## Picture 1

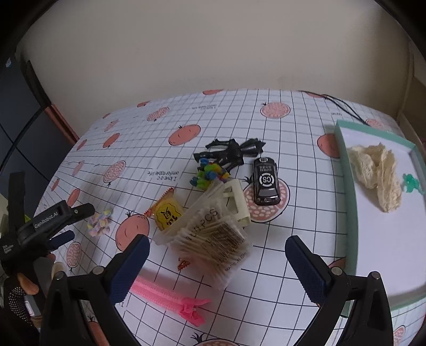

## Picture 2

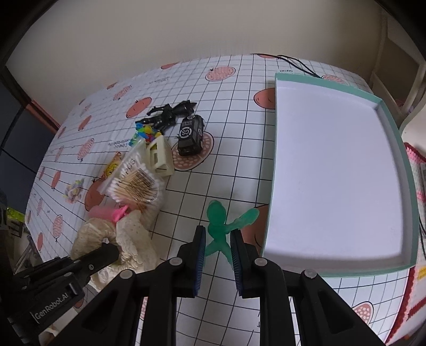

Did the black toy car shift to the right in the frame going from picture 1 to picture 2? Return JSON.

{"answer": "no"}

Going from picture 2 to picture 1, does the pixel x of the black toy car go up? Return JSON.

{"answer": "yes"}

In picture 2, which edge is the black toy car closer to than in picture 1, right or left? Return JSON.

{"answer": "left"}

